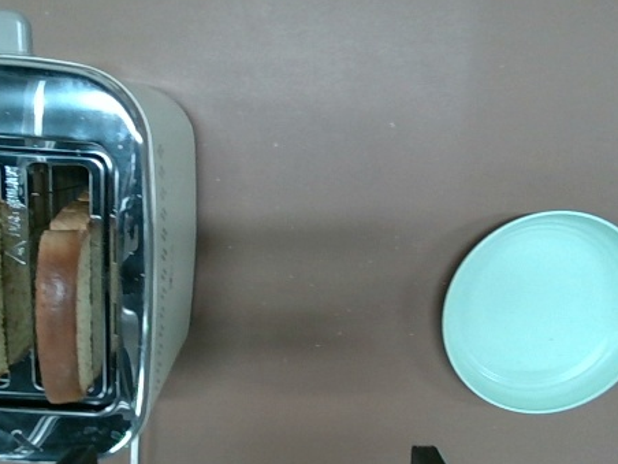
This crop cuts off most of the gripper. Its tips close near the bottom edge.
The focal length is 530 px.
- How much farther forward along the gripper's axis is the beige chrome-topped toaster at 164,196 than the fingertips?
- 189 millimetres.
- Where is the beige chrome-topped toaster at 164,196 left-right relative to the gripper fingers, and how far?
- 72 millimetres to the left.
